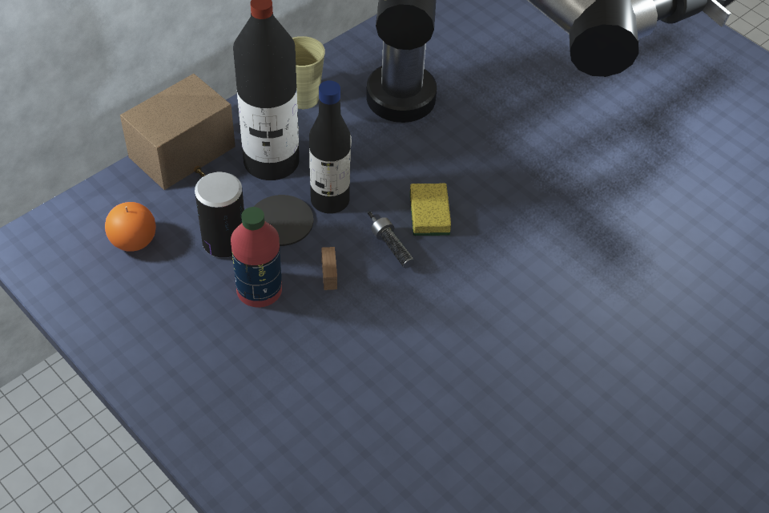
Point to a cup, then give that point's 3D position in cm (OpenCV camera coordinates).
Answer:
[308,70], at (-11.9, -29.4, 177.2)

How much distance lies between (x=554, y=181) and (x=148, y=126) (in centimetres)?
63.2

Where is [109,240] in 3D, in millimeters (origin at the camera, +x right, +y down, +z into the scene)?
(-399, -24, 1627)

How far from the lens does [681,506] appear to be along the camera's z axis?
142.8 cm

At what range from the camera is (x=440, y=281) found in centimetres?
163.8

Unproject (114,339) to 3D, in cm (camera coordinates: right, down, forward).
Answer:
(-37.4, 11.5, 155.6)

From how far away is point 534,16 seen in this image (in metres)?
2.018

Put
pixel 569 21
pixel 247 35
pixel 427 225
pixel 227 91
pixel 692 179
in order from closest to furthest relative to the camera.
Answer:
pixel 569 21 < pixel 247 35 < pixel 427 225 < pixel 692 179 < pixel 227 91

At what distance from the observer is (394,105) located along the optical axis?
5.949ft

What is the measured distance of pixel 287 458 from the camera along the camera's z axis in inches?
57.11

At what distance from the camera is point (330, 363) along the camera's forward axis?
1544mm

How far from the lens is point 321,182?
5.445 feet

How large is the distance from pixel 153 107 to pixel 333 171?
30.3cm

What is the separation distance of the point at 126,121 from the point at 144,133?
42mm

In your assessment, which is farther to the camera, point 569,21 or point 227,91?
point 227,91

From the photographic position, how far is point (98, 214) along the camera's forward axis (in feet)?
5.561

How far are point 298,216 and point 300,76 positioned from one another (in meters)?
0.240

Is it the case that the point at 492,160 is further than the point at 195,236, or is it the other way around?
the point at 492,160
